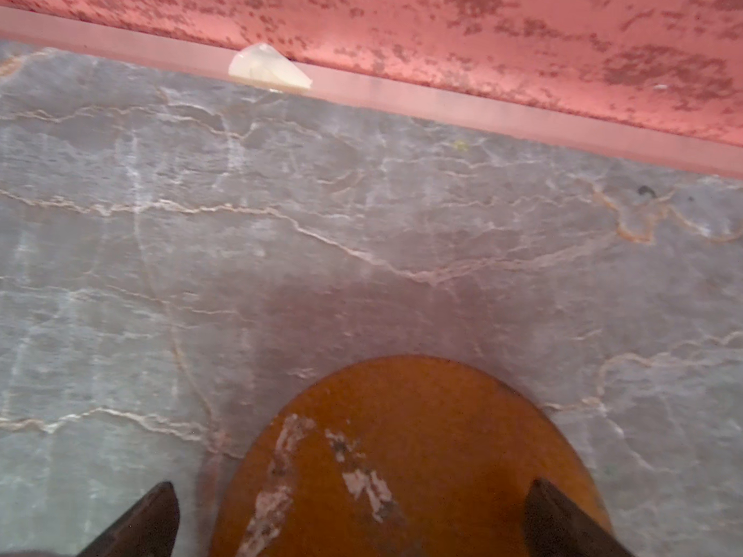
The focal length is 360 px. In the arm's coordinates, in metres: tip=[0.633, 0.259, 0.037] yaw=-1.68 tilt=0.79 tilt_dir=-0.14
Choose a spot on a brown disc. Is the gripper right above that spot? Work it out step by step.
Brown disc: at (368, 530)
Where the gripper would land: (341, 501)
Error right in the image ≈ 0.007 m
Error up in the image ≈ -0.006 m
Image right, in the arm's axes = (cos(yaw), sin(yaw)) = (cos(-1.68), sin(-1.68)) = (-0.109, -0.994)
Image up, in the arm's axes = (-sin(yaw), cos(yaw)) = (0.994, -0.109)
Move = error right × image right + error up × image up = 0.007 × (-0.109, -0.994) + (-0.006) × (0.994, -0.109) = (-0.007, -0.006) m
Goal = tip + move = (0.633, 0.259) + (-0.007, -0.006) = (0.626, 0.253) m
Distance to move = √((-0.007)² + (-0.006)²) = 0.009 m
Lined up (within 0.02 m)? 0.009 < 0.02, so yes
